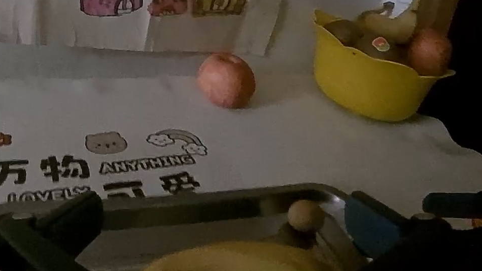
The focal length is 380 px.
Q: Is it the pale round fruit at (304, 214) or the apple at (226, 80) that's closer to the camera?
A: the pale round fruit
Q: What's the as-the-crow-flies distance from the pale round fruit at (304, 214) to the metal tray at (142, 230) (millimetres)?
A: 125 mm
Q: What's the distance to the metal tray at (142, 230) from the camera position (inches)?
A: 10.1 in
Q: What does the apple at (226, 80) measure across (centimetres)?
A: 7.0 cm
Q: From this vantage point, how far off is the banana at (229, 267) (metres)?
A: 0.197 m
